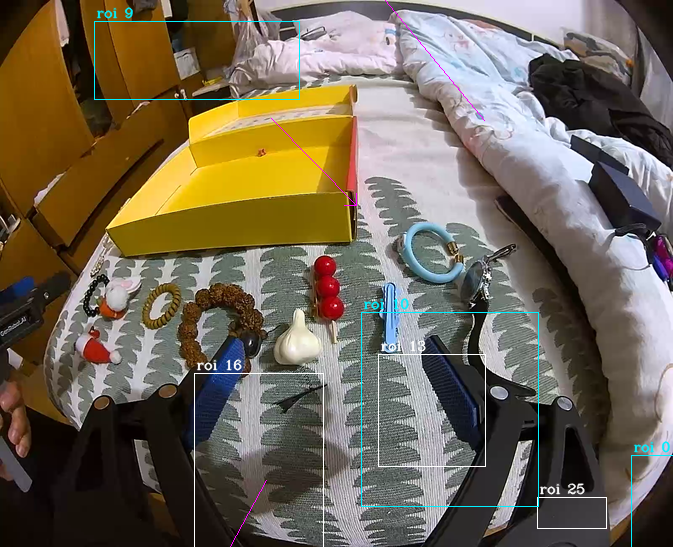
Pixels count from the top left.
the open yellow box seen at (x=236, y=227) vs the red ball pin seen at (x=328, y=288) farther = The open yellow box.
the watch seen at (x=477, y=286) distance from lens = 0.18 m.
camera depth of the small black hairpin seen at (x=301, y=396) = 0.18 m.
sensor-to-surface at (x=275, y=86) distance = 0.81 m.
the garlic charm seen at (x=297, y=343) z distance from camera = 0.17 m.
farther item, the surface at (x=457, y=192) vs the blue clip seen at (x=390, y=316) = The surface at (x=457, y=192).
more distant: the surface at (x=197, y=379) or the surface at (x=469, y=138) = The surface at (x=469, y=138).
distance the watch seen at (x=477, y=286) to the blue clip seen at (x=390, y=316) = 0.07 m.
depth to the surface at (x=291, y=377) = 0.18 m.
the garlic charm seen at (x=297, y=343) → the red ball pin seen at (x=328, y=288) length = 0.06 m.
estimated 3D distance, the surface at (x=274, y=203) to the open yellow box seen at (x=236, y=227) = 0.05 m.
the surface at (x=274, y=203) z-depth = 0.22 m.
